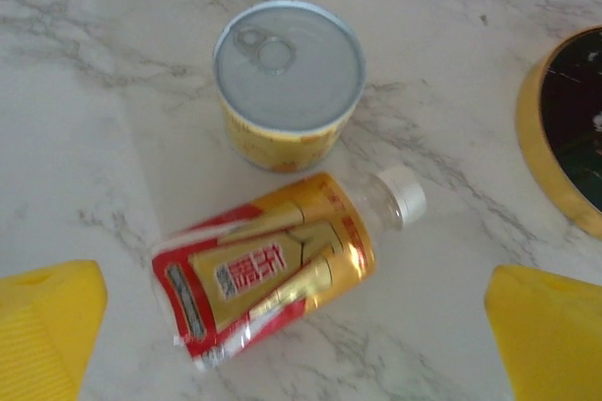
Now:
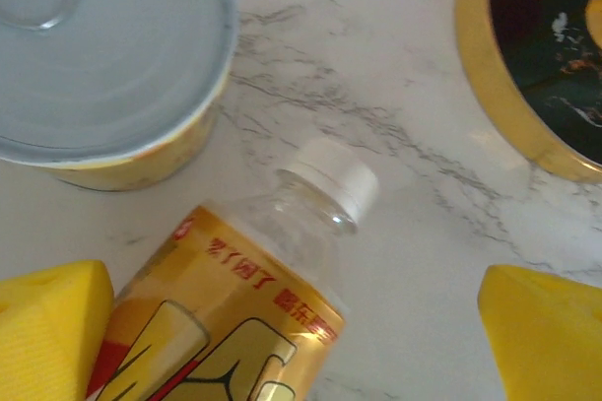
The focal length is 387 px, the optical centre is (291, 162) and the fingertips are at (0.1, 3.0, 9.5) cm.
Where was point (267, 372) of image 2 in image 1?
[324, 251]
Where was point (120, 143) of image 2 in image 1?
[298, 129]
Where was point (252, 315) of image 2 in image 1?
[328, 221]
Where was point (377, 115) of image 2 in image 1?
[445, 161]
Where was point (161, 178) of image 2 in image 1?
[299, 168]
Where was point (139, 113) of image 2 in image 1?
[309, 117]
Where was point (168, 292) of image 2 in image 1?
[293, 197]
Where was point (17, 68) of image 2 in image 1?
[262, 88]
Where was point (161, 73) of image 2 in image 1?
[323, 100]
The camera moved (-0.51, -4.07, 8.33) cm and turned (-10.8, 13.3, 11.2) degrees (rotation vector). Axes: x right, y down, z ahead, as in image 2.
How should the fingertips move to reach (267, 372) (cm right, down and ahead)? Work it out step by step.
Same point in image 1: (324, 251)
Lens distortion: small
With the camera's turn undone = (324, 251) rotated by (10.8, -13.3, -11.2) degrees = (244, 178)
Shift in y = 178 - 372 = -194 px
Pixels from centre = 178 - 162 = 16 px
Depth = (focal length * move down - pixels from centre * move ahead) / shift = (387 * (-4.07) - 16 * 8.33) / (-194) = (-1575.09 - 133.28) / (-194) = -1708.37 / (-194) = 8.8 cm
Right of the camera = (x - centre x) * depth / focal length = (267 - 291) * 8.8 / 387 = -0.5 cm
Down from the camera = (y - centre y) * depth / focal length = (372 - 162) * 8.8 / 387 = 4.8 cm
Offset = (right, down, depth) - fingertips = (-0.5, 4.8, 8.8) - (0.1, 3.0, 9.5) = (-0.6, 1.8, -0.7) cm
Is that point where the fingertips would close? maybe
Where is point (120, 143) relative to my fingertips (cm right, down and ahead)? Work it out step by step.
Same point in image 1: (298, 129)
Lens distortion: small
With the camera's turn undone = (298, 129) rotated by (10.8, -13.3, -11.2) degrees = (191, 60)
Shift in y = 60 - 143 = -83 px
Pixels from centre = 60 - 162 = -102 px
Depth = (focal length * move down - pixels from centre * move ahead) / shift = (387 * (-4.07) - (-102) * 8.33) / (-83) = (-1575.09 - (-849.66)) / (-83) = -725.43 / (-83) = 8.7 cm
Right of the camera = (x - centre x) * depth / focal length = (120 - 291) * 8.7 / 387 = -3.8 cm
Down from the camera = (y - centre y) * depth / focal length = (143 - 162) * 8.7 / 387 = -0.4 cm
Offset = (right, down, depth) - fingertips = (-3.8, -0.4, 8.7) - (0.1, 3.0, 9.5) = (-3.9, -3.4, -0.8) cm
Is that point where the fingertips would close? no
